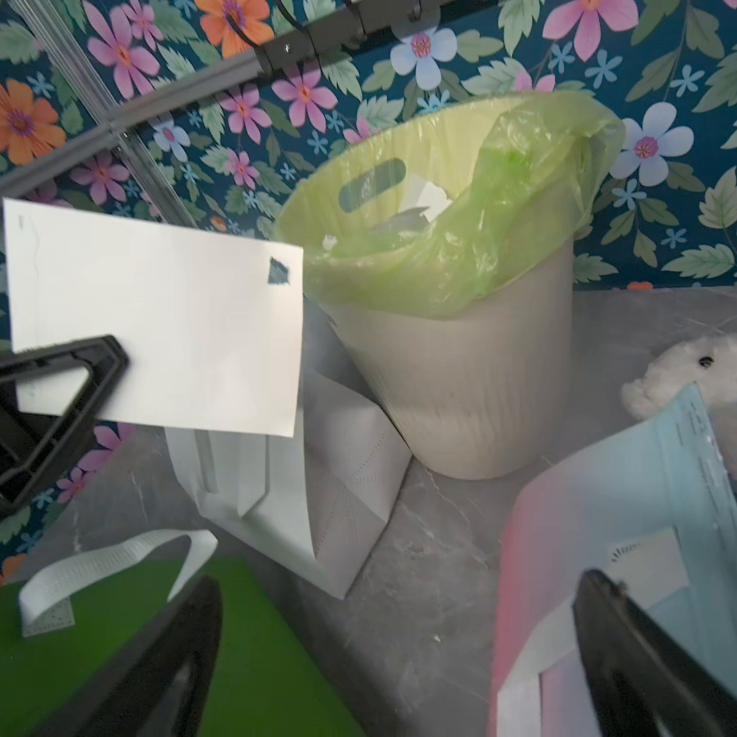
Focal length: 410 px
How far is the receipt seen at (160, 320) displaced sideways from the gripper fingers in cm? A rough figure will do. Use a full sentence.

The left-right offset of the receipt seen at (160, 320) with respect to the end effector is 10 cm left.

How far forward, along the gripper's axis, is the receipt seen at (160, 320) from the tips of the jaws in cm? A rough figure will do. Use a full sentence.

Only counting the approach direction, the receipt seen at (160, 320) is forward of the fingertip plane by 11 cm.

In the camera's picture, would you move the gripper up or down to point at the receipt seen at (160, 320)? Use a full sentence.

For the fingers to point right at the receipt seen at (160, 320), the wrist-cam view says move up.

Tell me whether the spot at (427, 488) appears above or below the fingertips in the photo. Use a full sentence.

The spot at (427, 488) appears above the fingertips in the photo.

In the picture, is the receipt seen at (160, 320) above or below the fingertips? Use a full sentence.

The receipt seen at (160, 320) appears above the fingertips in the picture.

